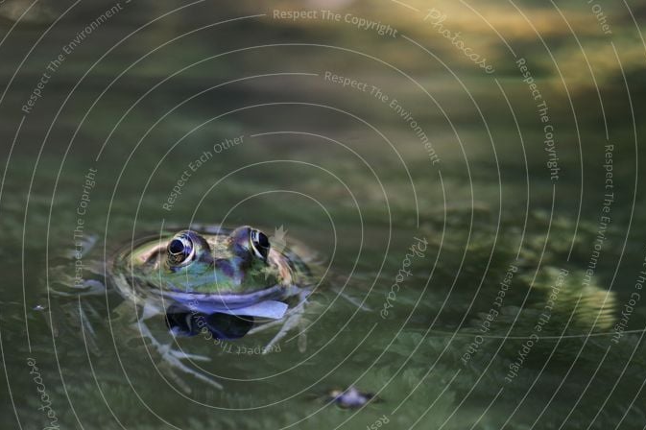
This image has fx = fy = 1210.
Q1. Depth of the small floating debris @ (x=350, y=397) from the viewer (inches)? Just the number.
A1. 13.9

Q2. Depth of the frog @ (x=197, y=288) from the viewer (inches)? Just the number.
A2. 13.8

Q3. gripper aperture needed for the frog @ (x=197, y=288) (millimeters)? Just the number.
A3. 48

